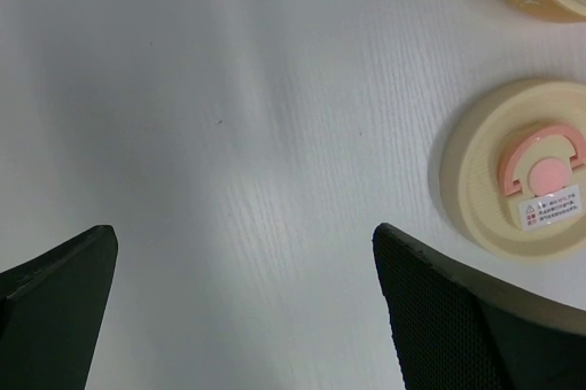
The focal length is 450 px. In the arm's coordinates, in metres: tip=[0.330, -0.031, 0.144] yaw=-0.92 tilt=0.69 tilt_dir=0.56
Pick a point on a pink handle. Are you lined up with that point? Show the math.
Pink handle: pixel (510, 187)
Going straight down, the gripper lands at: (227, 170)
Offset right in the image ≈ 0.172 m
Offset up in the image ≈ -0.012 m
Image right, in the arm's axes = (cos(yaw), sin(yaw)) = (cos(-0.92), sin(-0.92)) = (0.606, -0.796)
Image up, in the arm's axes = (-sin(yaw), cos(yaw)) = (0.796, 0.606)
Move = offset right × image right + offset up × image up = 0.172 × (0.606, -0.796) + (-0.012) × (0.796, 0.606) = (0.095, -0.144) m
Target = tip + move = (0.330, -0.031) + (0.095, -0.144) = (0.425, -0.175) m
Length of the move = √(0.095² + (-0.144)²) = 0.173 m
Lined up (within 0.02 m)? 0.173 ≥ 0.02, so no
